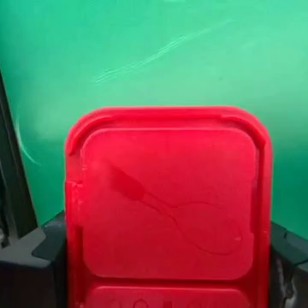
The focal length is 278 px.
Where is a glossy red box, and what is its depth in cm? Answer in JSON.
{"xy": [166, 205], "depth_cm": 6.2}
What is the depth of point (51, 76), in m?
0.169
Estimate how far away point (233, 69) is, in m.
0.141
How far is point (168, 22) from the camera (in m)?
0.148
